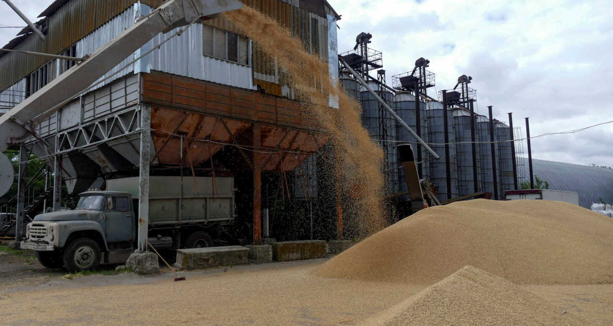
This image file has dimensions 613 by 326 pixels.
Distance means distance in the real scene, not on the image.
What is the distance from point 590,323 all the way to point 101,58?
360 inches

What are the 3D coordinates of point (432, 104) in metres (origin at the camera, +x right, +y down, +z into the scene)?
(9.49, -4.43, 31.41)

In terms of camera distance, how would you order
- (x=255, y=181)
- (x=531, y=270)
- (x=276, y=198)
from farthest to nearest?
(x=276, y=198), (x=255, y=181), (x=531, y=270)

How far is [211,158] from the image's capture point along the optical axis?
43.9 ft

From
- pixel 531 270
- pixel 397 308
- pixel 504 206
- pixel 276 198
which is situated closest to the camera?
pixel 397 308

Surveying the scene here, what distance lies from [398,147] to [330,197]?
761 centimetres

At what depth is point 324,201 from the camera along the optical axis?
60.9 ft

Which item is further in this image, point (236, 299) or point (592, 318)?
point (236, 299)

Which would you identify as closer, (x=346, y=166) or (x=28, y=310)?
(x=28, y=310)

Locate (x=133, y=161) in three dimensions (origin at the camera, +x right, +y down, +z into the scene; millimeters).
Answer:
(-5415, -52, 13008)

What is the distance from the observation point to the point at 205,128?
42.9ft

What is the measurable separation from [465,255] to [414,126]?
21.7m

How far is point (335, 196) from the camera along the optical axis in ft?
56.3

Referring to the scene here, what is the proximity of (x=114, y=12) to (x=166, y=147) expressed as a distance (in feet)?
16.5

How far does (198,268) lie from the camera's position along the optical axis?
11469 mm

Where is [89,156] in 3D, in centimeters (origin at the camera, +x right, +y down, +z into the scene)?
(-759, -24, 1456)

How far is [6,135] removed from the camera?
7422mm

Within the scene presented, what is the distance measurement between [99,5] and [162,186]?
7257mm

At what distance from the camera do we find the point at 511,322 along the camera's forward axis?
4.56 meters

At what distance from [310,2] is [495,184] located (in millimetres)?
20433

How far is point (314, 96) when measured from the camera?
52.4 feet

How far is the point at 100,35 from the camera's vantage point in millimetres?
14320

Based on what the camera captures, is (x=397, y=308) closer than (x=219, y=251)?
Yes
